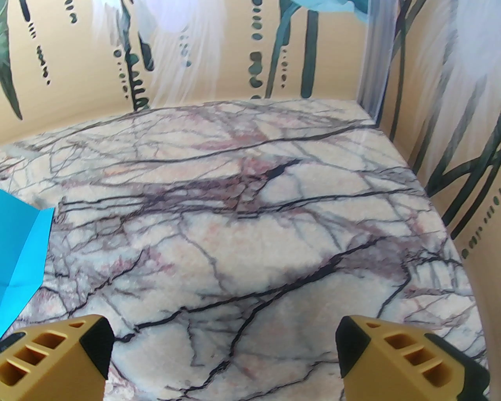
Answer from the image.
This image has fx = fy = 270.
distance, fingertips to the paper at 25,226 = 27 cm.
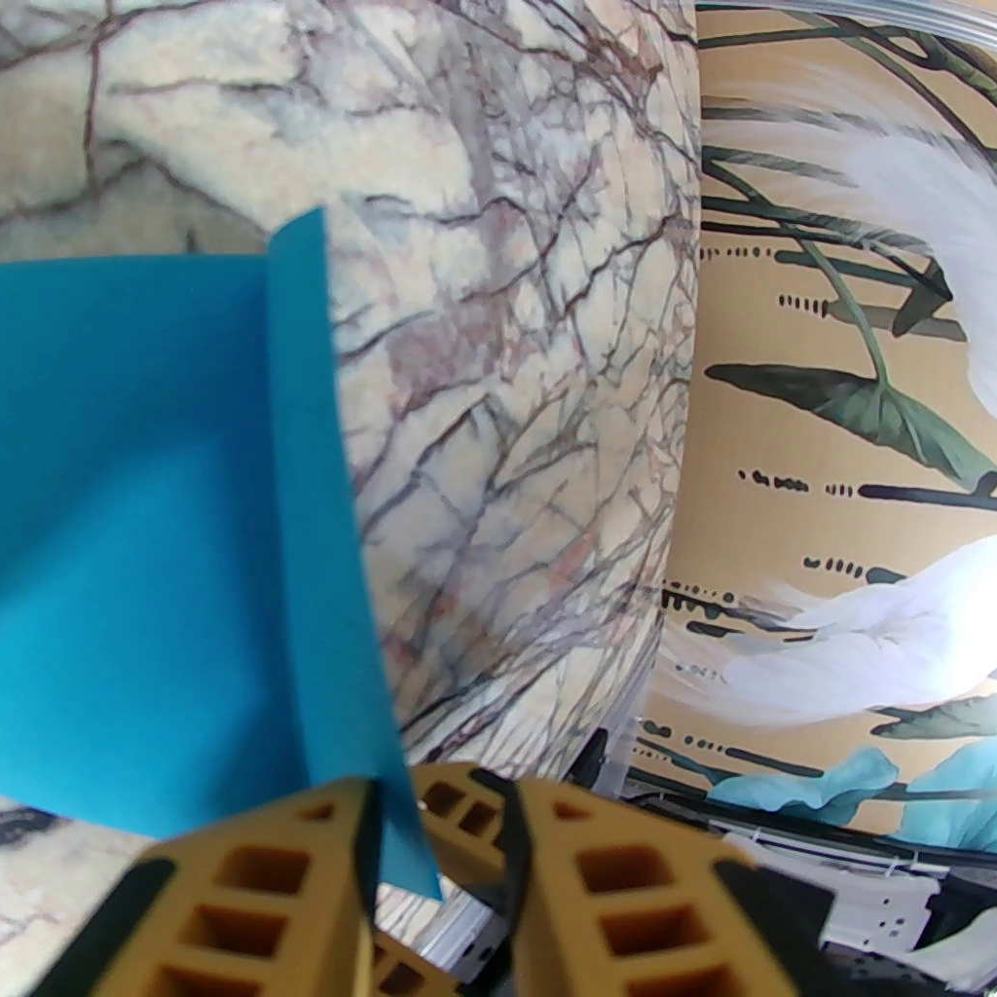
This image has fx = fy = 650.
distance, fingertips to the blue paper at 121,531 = 7 cm.
